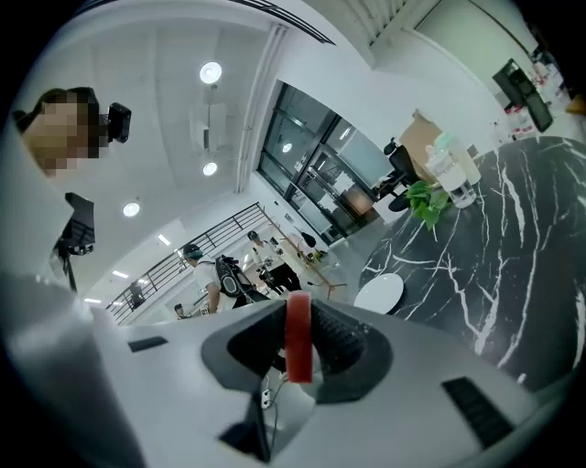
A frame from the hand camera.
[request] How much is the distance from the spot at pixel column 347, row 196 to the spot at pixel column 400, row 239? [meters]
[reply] ~3.61 m.
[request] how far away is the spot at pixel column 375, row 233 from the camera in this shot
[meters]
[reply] ~2.82 m.
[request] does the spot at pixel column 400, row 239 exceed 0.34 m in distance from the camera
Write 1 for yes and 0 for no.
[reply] 1
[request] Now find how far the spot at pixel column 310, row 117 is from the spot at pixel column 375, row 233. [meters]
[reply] ~3.47 m.
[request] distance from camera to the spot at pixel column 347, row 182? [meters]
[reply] ~3.51 m.
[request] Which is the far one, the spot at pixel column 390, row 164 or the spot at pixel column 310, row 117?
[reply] The spot at pixel column 310, row 117.
